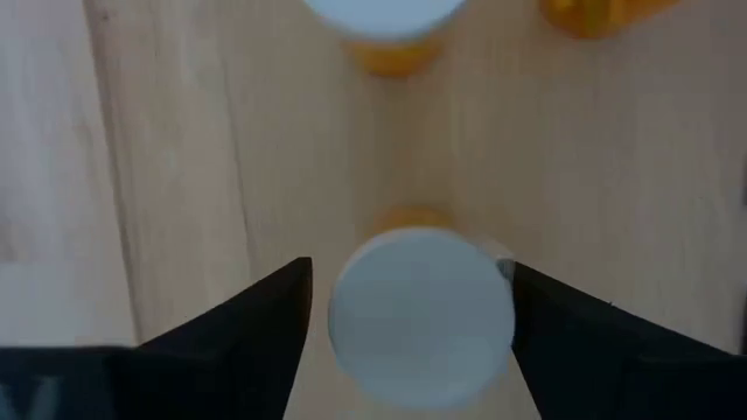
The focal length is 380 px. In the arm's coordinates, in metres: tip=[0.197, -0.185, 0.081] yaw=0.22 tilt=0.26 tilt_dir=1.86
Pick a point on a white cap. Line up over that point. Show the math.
White cap: at (421, 303)
Spot straight below the gripper: (411, 279)
Error right in the picture: about 0.001 m
Error up in the picture: about 0.001 m
Picture right, in the arm's axes = (cos(yaw), sin(yaw)) = (cos(0.22), sin(0.22)) = (0.976, 0.218)
Picture up, in the arm's axes = (-sin(yaw), cos(yaw)) = (-0.218, 0.976)
Move = error right * picture right + error up * picture up = 0.001 * (0.976, 0.218) + 0.001 * (-0.218, 0.976) = (0.001, 0.001) m
Target = tip + move = (0.197, -0.185) + (0.001, 0.001) = (0.198, -0.184) m
Length of the move = sqrt(0.001^2 + 0.001^2) = 0.001 m
Lined up before moving (within 0.02 m)? 0.001 < 0.02, so yes
